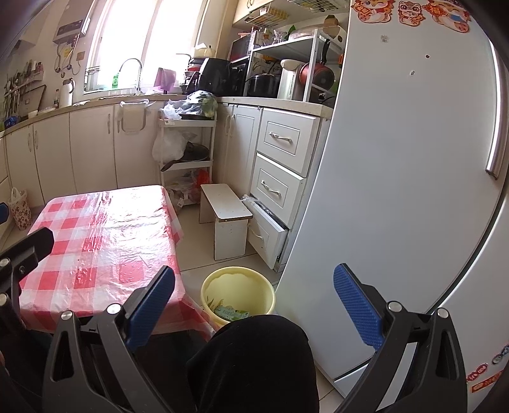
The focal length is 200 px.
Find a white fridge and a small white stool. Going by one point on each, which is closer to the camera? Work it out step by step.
White fridge: pixel (405, 204), depth ≈ 21.5 cm
Small white stool: pixel (221, 207), depth ≈ 84.5 cm
Depths: 21.5 < 84.5
Closer: white fridge
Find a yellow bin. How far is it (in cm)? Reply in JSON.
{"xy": [242, 288], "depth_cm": 58.4}
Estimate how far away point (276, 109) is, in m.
0.661
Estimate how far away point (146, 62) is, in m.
1.067
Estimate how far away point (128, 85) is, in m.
1.083
